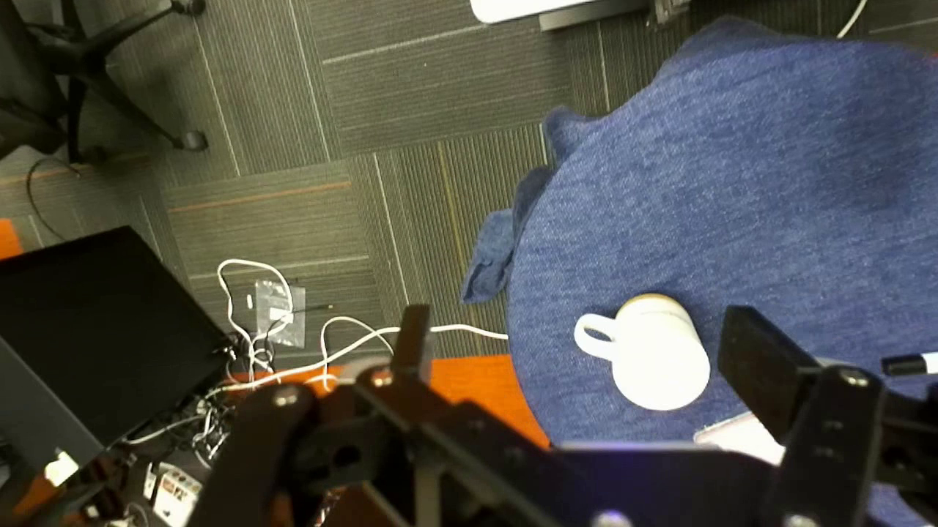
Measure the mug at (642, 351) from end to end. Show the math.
True span ≈ 11.5 cm
Endpoints: (622, 307), (669, 409)
Apparent span = √((669 − 622)² + (409 − 307)²) = 112 px
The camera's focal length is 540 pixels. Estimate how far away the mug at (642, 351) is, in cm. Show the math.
Depth = focal length × true span ÷ apparent span = 540 × 11.5 ÷ 112 = 55.4 cm
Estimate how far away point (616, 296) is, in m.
0.622
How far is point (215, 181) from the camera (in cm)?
156.4
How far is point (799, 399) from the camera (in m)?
0.124
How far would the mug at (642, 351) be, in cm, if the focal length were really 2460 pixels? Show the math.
Depth = focal length × true span ÷ apparent span = 2460 × 11.5 ÷ 112 = 252.6 cm
